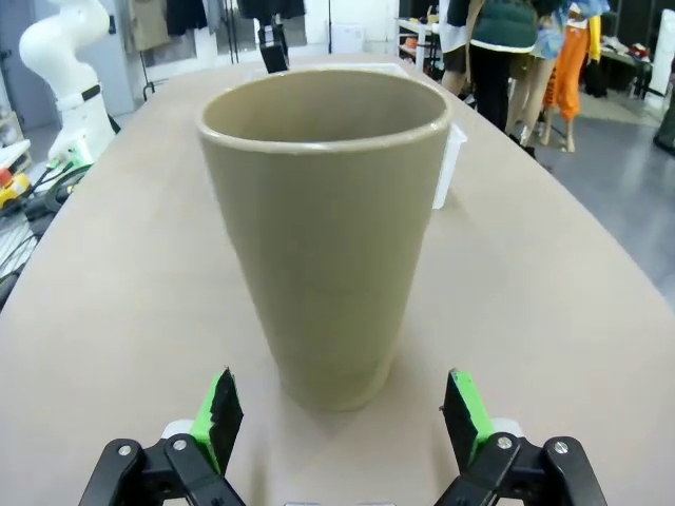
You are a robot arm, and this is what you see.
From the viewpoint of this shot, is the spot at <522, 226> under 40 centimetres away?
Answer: Yes.
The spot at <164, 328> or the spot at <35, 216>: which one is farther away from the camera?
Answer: The spot at <35, 216>.
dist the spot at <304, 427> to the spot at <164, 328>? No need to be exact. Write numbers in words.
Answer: Twelve centimetres.
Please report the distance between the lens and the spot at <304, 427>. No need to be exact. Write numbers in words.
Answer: Twenty centimetres.
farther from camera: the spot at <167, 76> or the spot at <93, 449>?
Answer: The spot at <167, 76>.
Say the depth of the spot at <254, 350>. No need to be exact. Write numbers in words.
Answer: Twenty-four centimetres.
